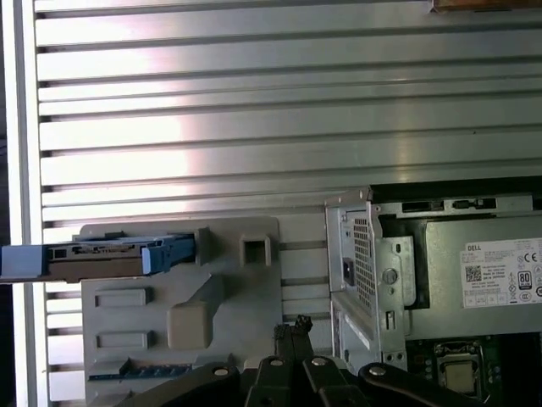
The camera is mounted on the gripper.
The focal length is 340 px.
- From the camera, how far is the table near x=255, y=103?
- around 37.8 cm
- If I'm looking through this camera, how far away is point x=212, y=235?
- around 36.8 cm
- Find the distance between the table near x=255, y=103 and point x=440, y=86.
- around 21.3 cm
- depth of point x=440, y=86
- around 38.0 cm
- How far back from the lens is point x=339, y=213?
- around 35.9 cm
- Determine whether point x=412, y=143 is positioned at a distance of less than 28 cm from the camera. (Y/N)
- N
